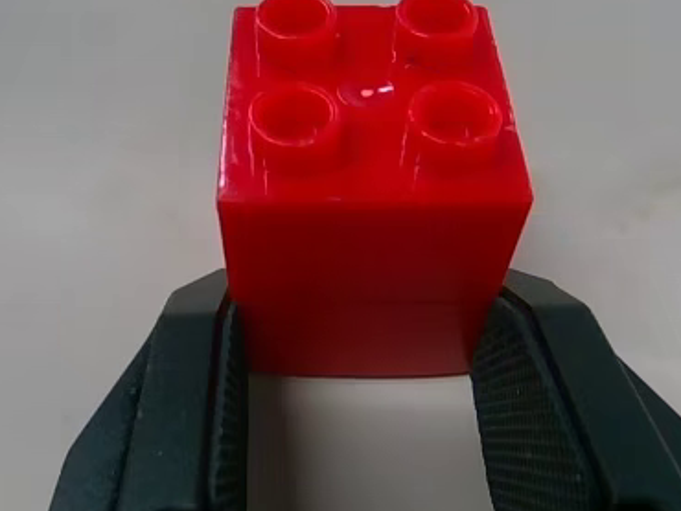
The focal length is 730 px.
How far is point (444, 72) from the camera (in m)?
0.08
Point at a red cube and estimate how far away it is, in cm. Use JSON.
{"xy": [376, 195], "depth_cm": 7.2}
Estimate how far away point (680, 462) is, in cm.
6.2
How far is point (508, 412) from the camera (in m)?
0.08
